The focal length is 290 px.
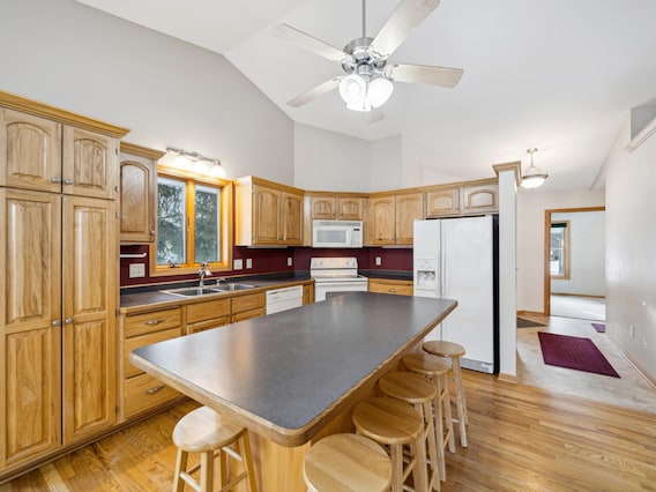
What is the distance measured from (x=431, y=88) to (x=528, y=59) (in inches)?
34.3

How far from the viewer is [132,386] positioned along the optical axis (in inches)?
83.4

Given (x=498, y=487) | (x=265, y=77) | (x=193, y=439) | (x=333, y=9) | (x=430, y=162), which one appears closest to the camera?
(x=193, y=439)

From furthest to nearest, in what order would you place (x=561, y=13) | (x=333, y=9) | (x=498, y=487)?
(x=333, y=9) → (x=561, y=13) → (x=498, y=487)

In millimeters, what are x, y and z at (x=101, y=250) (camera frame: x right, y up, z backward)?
(-1548, -28, -1980)

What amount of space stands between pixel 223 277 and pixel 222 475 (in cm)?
235

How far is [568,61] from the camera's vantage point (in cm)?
241

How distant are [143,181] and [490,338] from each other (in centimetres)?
366

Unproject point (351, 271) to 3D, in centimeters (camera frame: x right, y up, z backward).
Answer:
(37, -41, -446)

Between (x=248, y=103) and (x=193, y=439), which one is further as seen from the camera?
(x=248, y=103)

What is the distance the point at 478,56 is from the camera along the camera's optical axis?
2491 millimetres

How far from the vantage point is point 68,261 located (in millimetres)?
1838

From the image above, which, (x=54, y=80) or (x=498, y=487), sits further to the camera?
(x=54, y=80)

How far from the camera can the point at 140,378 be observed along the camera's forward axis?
216 centimetres

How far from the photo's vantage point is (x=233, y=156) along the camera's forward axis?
3.58 metres

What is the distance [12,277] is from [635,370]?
5.53 metres

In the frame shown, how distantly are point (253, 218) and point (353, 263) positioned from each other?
5.87 ft

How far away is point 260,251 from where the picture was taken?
13.1 feet

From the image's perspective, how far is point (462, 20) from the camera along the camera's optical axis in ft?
7.18

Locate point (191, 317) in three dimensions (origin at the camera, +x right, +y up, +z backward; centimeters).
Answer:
(-117, -61, -247)

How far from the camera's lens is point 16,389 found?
1.64m

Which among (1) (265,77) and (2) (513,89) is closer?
(2) (513,89)

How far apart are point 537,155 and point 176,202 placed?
5203mm
